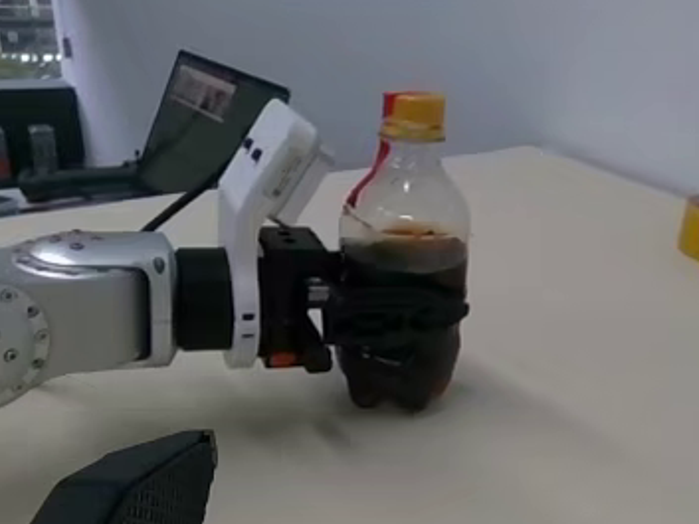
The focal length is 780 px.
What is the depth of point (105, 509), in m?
0.072
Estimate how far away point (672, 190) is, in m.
0.803
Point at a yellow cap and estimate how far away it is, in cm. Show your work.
Position in the image: (418, 113)
Edge pixels: (387, 117), (444, 117)
Size in the image = 444 − 387 = 57 px
True size ≈ 2.6 cm
Depth = focal length × true size ÷ size in the image = 780 × 2.6 ÷ 57 = 35.6 cm
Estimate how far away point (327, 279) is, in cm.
36.7
